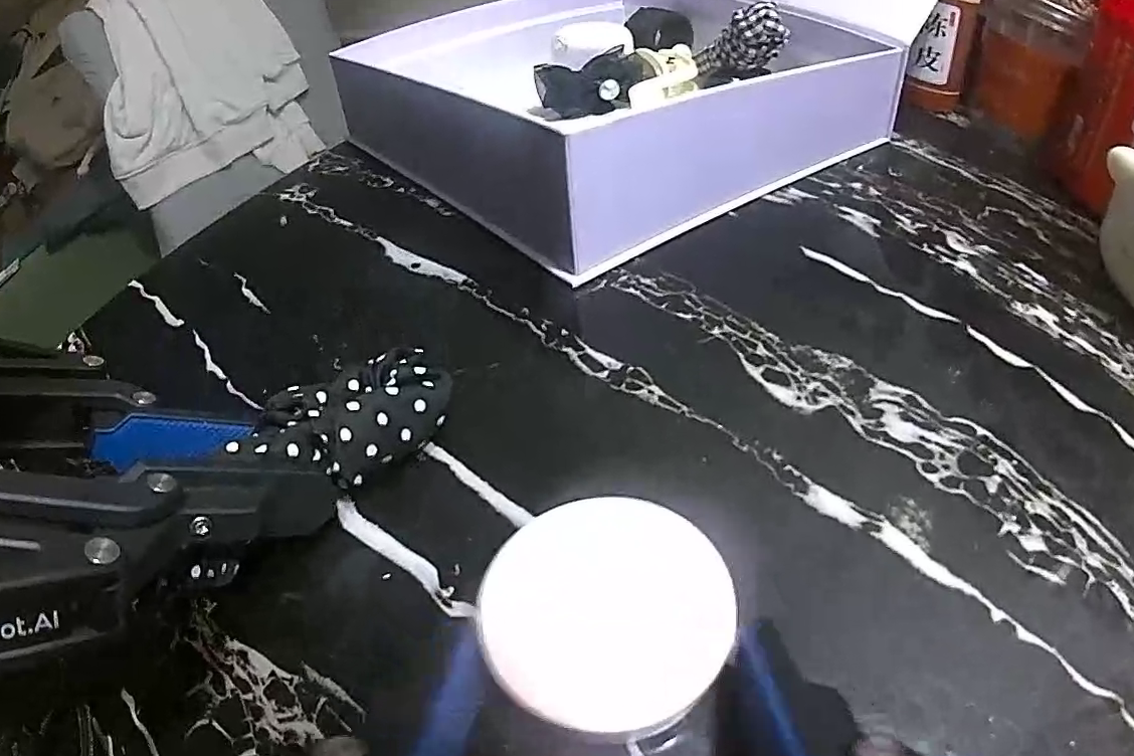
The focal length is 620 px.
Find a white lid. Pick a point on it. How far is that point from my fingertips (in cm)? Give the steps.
Where the fingertips would meet: pixel (612, 639), depth ≈ 12.9 cm
White lid: pixel (609, 601), depth ≈ 11.8 cm
Forward = object depth − fingertip depth = 11.8 − 12.9 = -1.1 cm
Right of the fingertips ≈ -0.1 cm
Down from the fingertips ≈ -1.1 cm
Distance = √(forward² + right² + down²) = √((-1.1)² + (-0.1)² + (-1.1)²) = 1.6 cm
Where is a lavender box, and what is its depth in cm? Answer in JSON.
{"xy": [620, 184], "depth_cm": 19.1}
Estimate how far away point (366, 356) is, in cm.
19.5
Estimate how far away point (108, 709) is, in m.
0.123
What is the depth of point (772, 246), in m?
0.223
